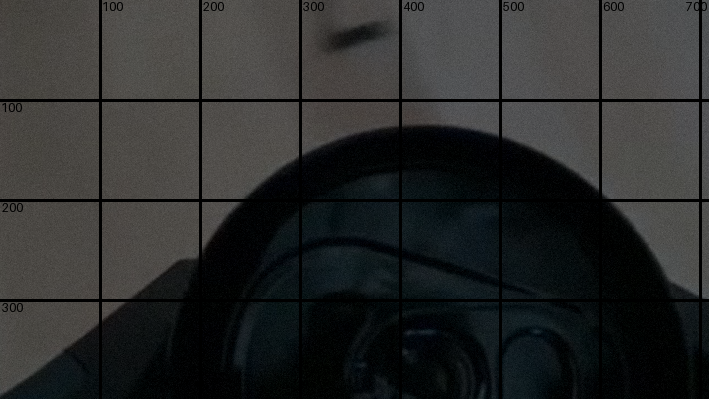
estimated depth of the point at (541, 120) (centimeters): 28.8
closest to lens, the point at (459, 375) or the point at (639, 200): point at (459, 375)
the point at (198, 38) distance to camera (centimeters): 45.4
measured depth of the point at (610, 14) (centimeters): 30.3
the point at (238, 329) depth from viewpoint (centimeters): 7.7
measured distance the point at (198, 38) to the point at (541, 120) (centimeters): 24.9
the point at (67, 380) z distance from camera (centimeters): 6.8
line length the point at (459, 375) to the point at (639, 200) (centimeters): 22.8
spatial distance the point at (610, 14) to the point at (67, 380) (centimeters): 28.6
